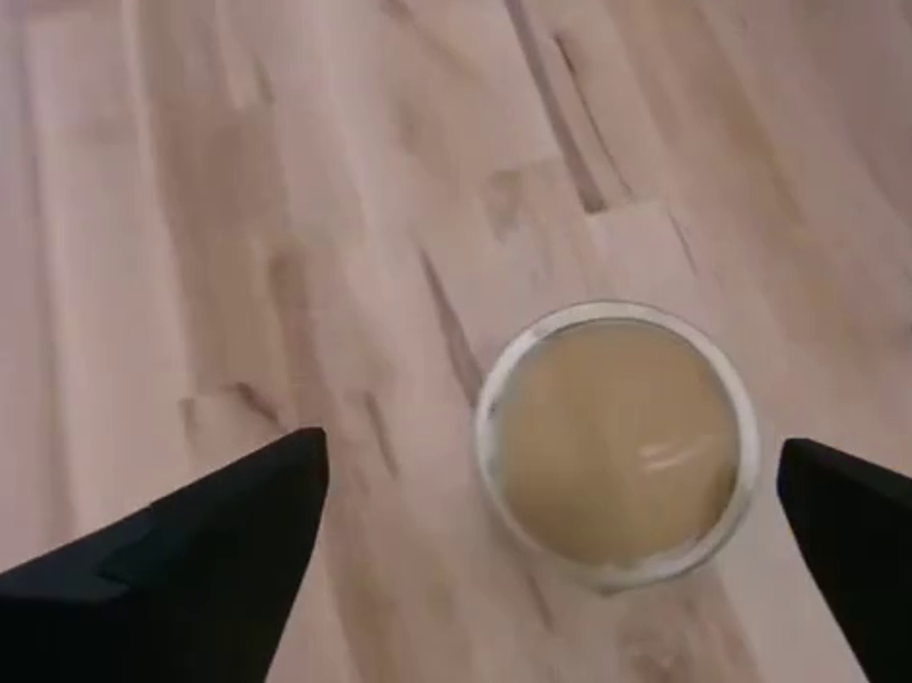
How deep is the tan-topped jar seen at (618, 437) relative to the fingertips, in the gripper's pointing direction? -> ~18 millimetres
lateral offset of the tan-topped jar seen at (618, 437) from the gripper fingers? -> 14 millimetres right
